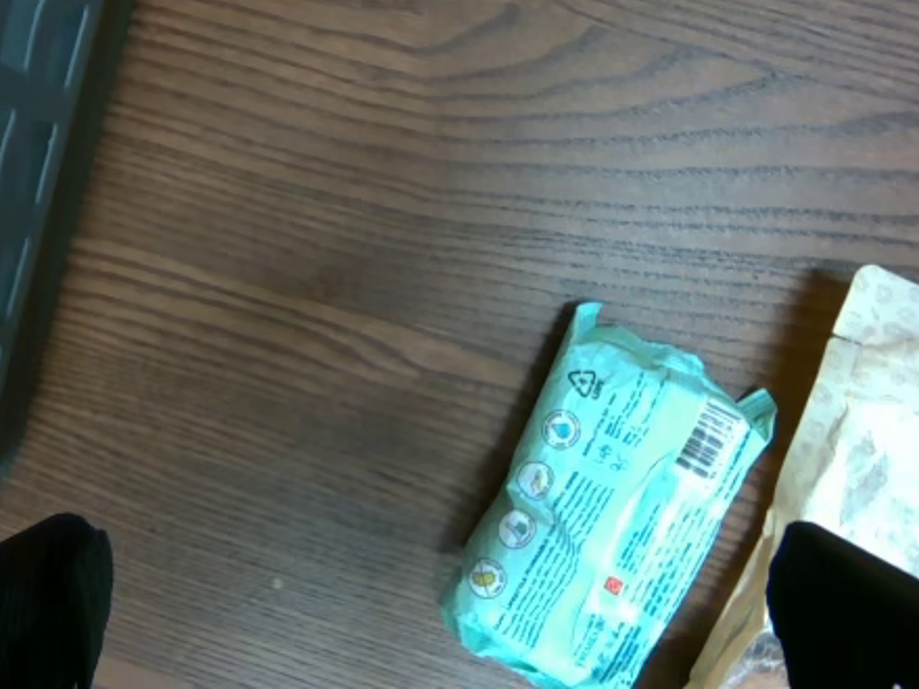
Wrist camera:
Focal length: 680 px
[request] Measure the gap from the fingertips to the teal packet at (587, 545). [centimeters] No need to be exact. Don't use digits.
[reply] Fifteen centimetres.
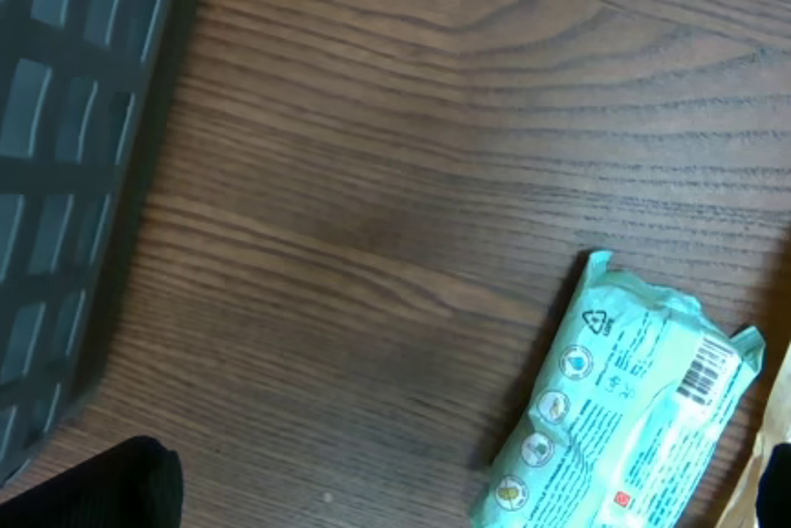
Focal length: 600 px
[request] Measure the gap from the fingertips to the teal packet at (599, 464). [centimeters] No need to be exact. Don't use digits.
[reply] Fifteen centimetres.
